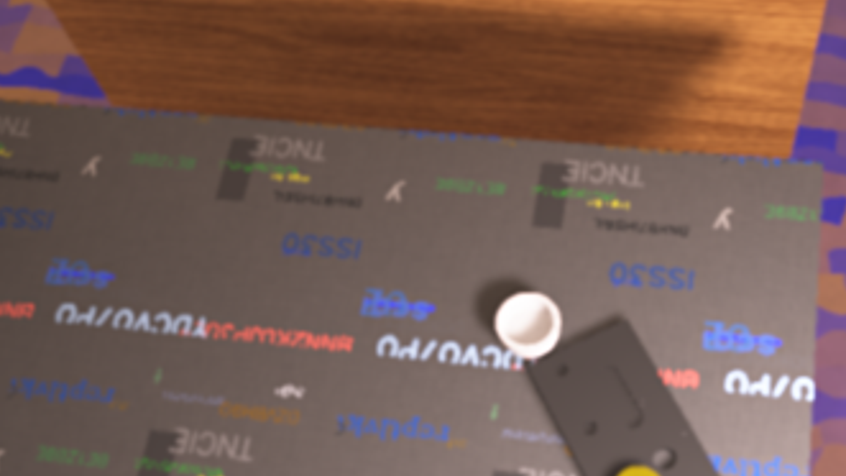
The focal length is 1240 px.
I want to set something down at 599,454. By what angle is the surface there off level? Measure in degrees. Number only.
0
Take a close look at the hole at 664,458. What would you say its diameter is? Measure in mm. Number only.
20
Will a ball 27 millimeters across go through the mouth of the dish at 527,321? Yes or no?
Yes.
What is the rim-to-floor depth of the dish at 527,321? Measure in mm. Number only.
18
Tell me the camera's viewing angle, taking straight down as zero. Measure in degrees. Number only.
31
